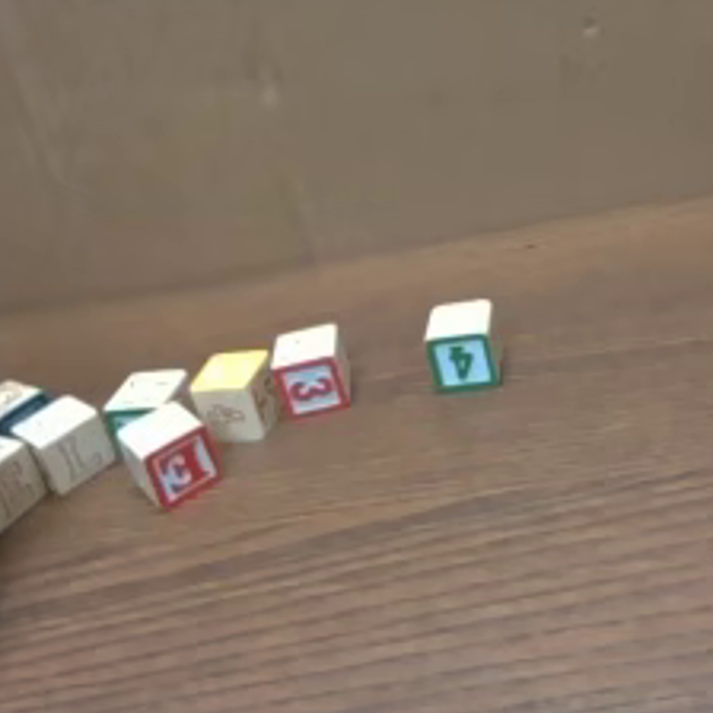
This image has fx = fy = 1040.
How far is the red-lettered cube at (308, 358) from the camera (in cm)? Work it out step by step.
Actual size ≈ 3.9 cm
Edge pixels: (303, 329), (319, 410)
Size in the image = √((319 − 303)² + (410 − 329)²) = 83 px
Depth = focal length × actual size / size in the image = 1040 × 3.9 / 83 = 48.9 cm
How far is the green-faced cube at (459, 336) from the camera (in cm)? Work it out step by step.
Actual size ≈ 4.1 cm
Edge pixels: (455, 303), (468, 391)
Size in the image = √((468 − 455)² + (391 − 303)²) = 89 px
Depth = focal length × actual size / size in the image = 1040 × 4.1 / 89 = 47.9 cm
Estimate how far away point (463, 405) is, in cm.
47.3
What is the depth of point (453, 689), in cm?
32.7
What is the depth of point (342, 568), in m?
0.389
